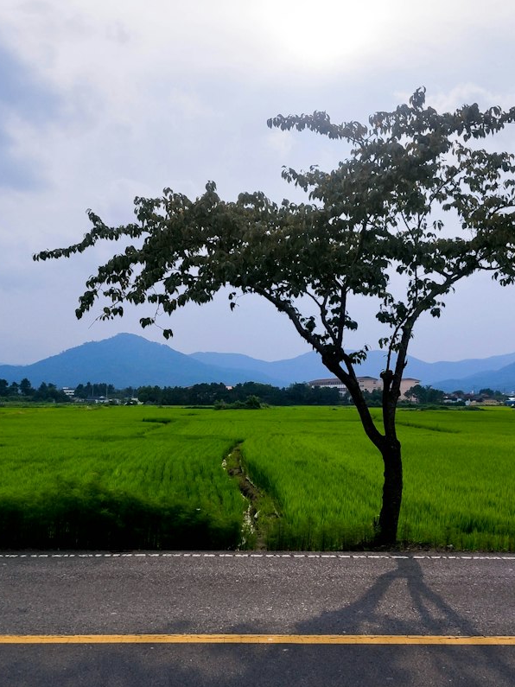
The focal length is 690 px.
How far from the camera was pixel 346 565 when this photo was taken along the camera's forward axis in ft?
23.9

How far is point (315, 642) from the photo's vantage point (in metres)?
5.02

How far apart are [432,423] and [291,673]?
138 ft

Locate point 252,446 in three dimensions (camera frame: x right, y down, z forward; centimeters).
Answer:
(-19, 390, 2576)

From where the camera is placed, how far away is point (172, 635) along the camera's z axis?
5102mm

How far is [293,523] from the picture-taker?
9929 millimetres

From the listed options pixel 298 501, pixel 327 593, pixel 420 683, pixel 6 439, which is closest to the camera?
pixel 420 683

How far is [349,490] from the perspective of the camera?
14.5 meters

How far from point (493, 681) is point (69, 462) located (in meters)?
18.3

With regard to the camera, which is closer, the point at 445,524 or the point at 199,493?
the point at 445,524

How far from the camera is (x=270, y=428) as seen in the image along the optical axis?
38.0m

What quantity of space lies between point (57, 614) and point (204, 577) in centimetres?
167

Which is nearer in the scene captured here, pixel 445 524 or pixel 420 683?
pixel 420 683

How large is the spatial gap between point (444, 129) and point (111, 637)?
24.2 feet

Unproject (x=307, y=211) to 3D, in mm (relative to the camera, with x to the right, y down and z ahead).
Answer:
(621, -1659, 8897)

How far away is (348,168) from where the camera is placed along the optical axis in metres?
9.05

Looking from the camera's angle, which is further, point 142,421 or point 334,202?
point 142,421

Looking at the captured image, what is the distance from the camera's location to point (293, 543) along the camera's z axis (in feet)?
28.4

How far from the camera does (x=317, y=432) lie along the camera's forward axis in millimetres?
35255

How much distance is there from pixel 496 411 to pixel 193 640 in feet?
218

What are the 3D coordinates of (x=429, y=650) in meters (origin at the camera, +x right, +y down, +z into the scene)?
(1.25, 2.24, 4.91)

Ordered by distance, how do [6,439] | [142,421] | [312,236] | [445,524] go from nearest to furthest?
[312,236]
[445,524]
[6,439]
[142,421]

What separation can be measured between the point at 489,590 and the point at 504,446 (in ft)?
74.6
